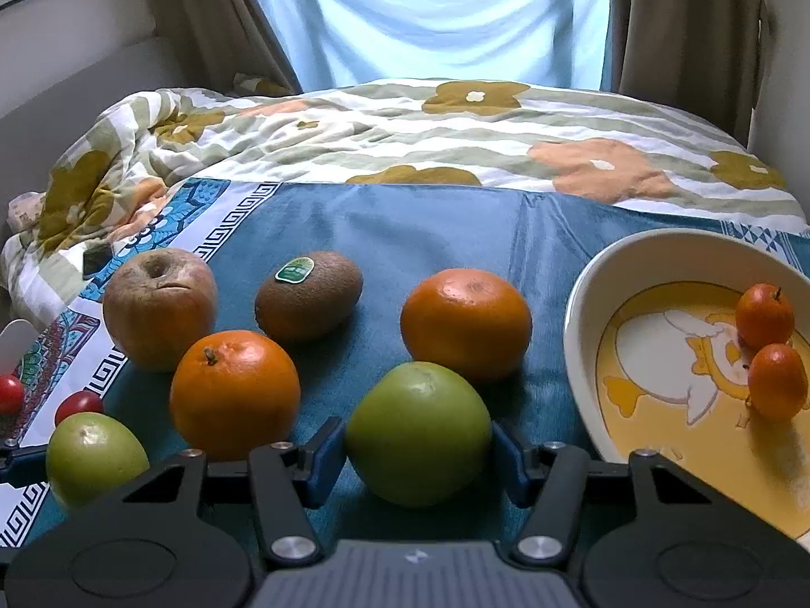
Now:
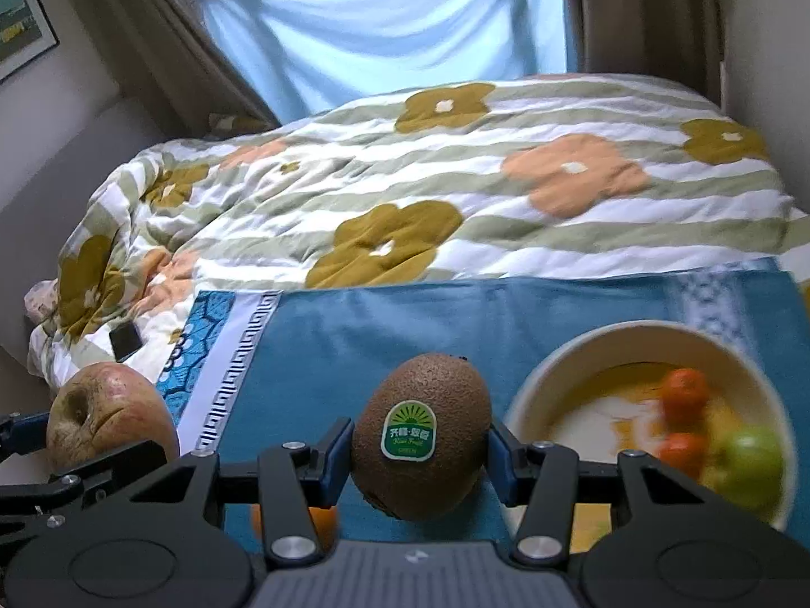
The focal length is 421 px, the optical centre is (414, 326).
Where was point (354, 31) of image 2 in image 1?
[398, 17]
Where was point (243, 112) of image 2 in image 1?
[269, 76]
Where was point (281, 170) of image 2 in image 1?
[299, 125]
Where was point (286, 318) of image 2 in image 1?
[281, 202]
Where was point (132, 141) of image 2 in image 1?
[154, 78]
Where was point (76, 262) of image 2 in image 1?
[69, 174]
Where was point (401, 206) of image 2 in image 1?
[418, 168]
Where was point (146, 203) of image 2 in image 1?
[154, 135]
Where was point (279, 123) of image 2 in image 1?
[302, 91]
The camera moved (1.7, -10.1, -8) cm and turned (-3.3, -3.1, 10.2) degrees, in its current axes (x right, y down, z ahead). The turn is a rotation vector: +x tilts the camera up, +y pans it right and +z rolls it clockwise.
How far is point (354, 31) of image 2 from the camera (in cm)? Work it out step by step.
Same point in image 1: (398, 17)
Lens distortion: too large to triangulate
Estimated depth: about 127.9 cm
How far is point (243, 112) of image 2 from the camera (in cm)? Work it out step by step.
Same point in image 1: (269, 76)
Lens distortion: too large to triangulate
Estimated depth: about 152.9 cm
